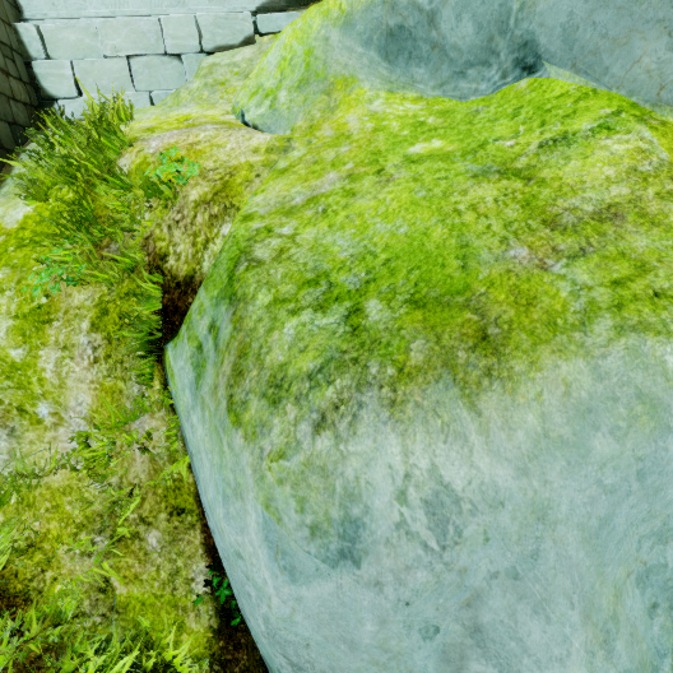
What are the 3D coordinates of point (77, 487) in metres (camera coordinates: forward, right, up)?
(2.83, -1.75, -1.02)

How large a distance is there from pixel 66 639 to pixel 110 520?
2.10ft

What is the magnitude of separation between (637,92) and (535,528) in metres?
2.96

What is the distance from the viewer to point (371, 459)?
166cm

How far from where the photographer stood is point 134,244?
10.3 ft

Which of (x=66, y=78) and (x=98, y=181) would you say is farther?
(x=66, y=78)

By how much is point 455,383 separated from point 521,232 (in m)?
0.95

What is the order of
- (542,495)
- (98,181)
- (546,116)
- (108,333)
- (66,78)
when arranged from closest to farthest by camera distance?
(542,495) → (546,116) → (108,333) → (98,181) → (66,78)

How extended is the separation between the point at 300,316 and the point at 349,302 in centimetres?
26

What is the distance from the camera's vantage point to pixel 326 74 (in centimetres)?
401

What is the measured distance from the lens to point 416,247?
2.20 m

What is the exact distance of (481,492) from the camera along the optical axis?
1562 millimetres

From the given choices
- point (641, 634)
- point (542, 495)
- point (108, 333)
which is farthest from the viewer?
point (108, 333)

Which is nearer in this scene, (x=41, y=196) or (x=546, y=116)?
(x=546, y=116)

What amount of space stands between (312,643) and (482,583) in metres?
0.82

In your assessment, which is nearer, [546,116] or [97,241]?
[546,116]

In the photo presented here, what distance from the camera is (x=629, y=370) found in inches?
60.9

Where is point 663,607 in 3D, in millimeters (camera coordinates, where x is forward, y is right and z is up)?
(1780, 1478, -1222)

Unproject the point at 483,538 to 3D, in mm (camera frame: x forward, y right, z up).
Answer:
(1589, 585, -799)

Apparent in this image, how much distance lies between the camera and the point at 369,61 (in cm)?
396

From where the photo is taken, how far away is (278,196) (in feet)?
9.70

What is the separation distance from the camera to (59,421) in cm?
303

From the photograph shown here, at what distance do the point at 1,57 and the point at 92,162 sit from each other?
3.17 m
